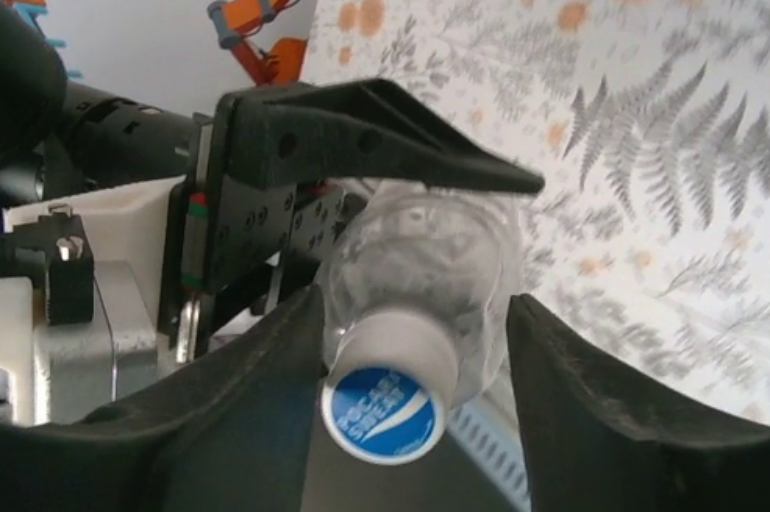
> Nearer to camera: the bottle, or the white cap?
the white cap
> Set the gripper width for the white cap: how wide is it? Give it in centimeters.
2.8 centimeters
